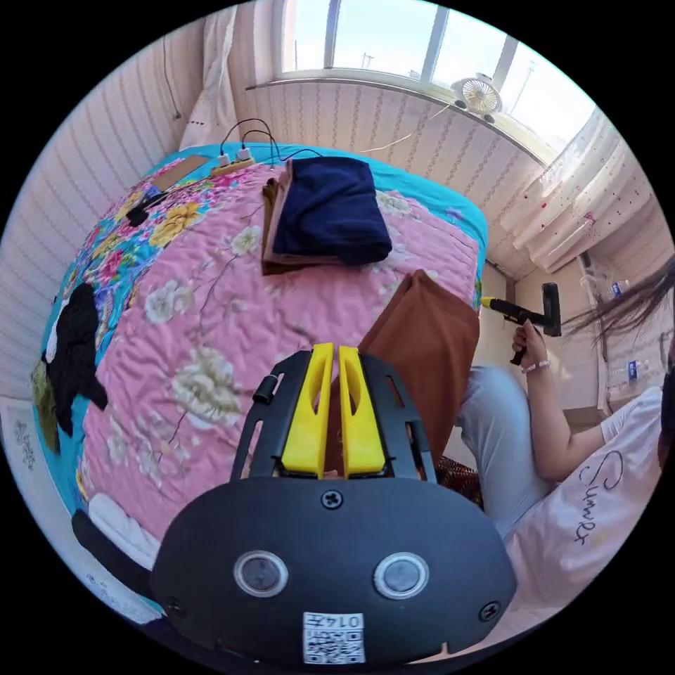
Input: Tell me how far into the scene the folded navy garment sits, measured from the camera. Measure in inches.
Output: about 17.1 inches
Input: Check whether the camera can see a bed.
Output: yep
